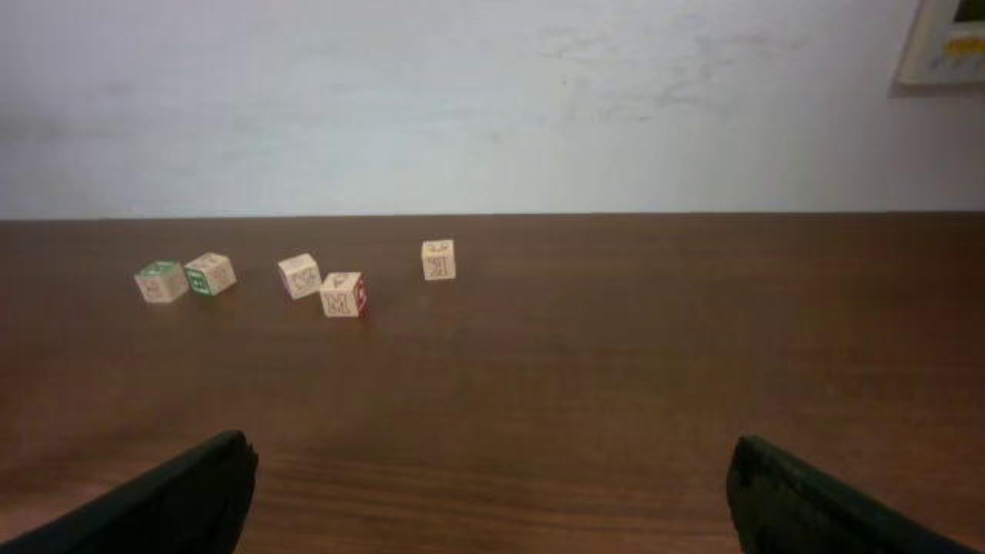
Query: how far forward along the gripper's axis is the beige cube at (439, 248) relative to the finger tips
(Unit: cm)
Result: 38.3 centimeters
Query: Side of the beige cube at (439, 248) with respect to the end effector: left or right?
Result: left
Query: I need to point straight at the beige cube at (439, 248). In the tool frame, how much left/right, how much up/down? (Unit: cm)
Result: 5.0 centimeters left and 10.8 centimeters down
